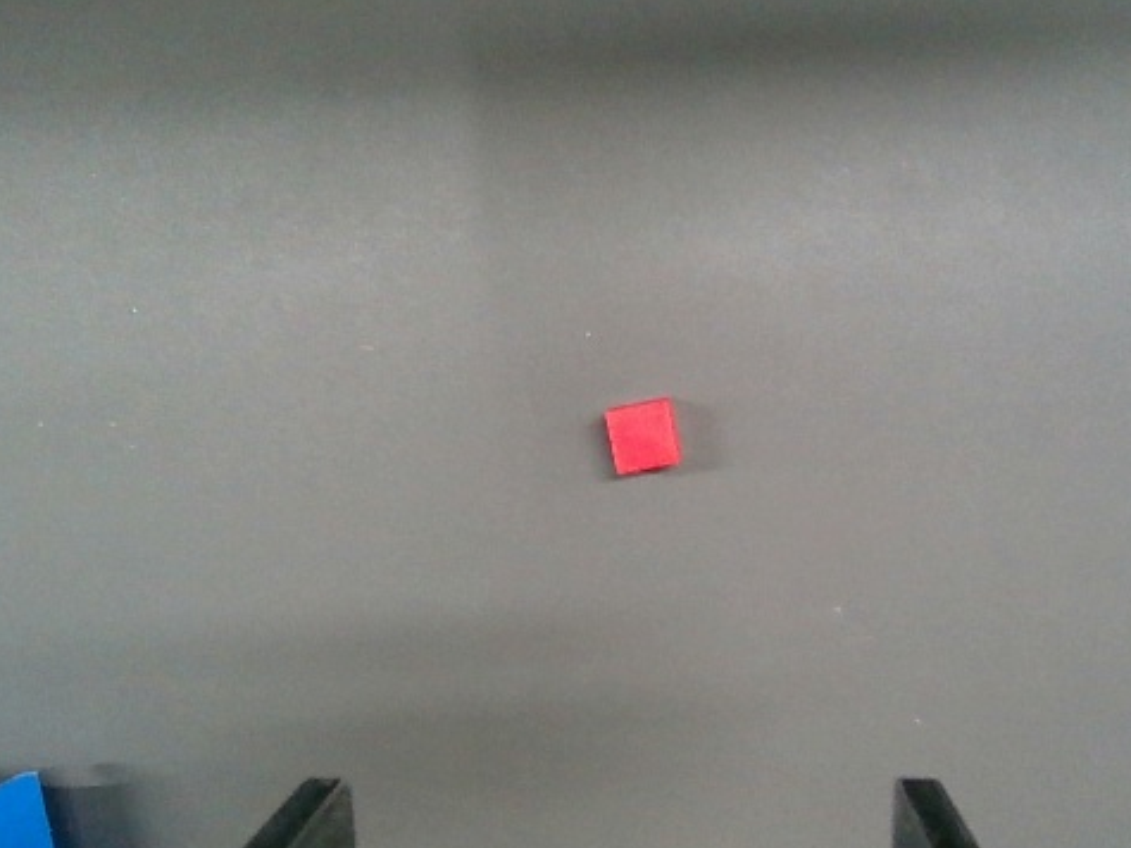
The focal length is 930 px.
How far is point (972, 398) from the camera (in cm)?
54.1
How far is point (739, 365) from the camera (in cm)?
54.1
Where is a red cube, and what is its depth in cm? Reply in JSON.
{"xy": [641, 429], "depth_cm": 52.2}
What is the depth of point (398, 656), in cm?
56.9
